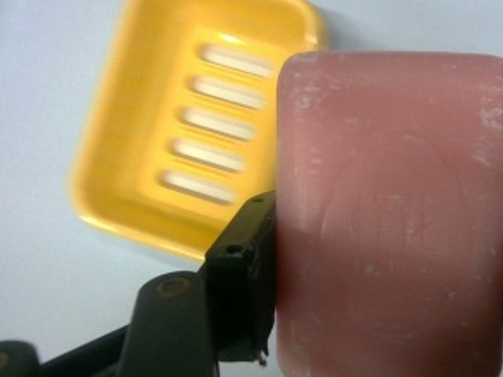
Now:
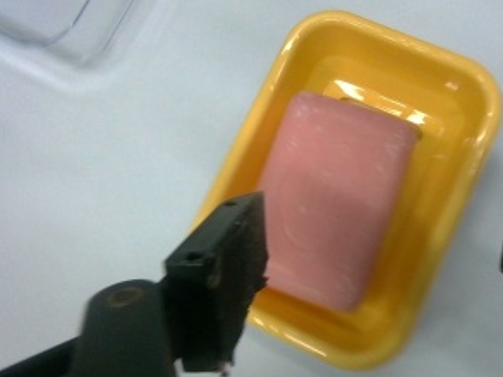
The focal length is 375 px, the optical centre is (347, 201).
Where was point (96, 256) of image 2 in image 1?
[22, 224]
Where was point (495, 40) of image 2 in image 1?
out of view
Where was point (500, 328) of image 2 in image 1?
hidden
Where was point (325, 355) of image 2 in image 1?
hidden
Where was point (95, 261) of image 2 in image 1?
[21, 229]
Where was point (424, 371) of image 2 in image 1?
hidden
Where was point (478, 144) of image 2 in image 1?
hidden
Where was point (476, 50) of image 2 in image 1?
out of view
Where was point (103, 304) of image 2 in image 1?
on the gripper
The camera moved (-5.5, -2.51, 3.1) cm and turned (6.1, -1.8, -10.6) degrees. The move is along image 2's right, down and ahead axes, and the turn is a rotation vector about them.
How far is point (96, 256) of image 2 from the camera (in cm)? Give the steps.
In image 1: (22, 224)
Lens distortion: small
Corrected for the turn = (22, 224) rotated by (-6.1, 1.8, 10.6) degrees = (39, 205)
Parallax in x = 39 - 96 = -57 px
Pixels from centre = 39 - 347 = -308 px
Depth = (focal length × move right - pixels from centre × move ahead) / parallax = (375 × (-5.5) - (-308) × 3.1) / (-57) = (-2062.5 - (-954.8)) / (-57) = -1107.7 / (-57) = 19.4 cm
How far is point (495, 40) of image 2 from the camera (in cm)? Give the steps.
In image 1: out of view, so can't triangulate
Estimated depth ≈ 18.6 cm
